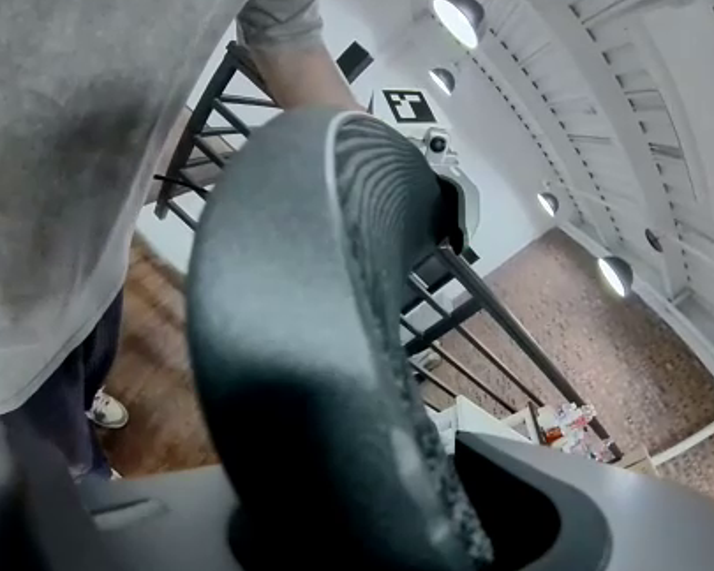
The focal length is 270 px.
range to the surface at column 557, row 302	12.7 ft.
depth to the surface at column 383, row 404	0.3 ft.
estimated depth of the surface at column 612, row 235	11.5 ft.
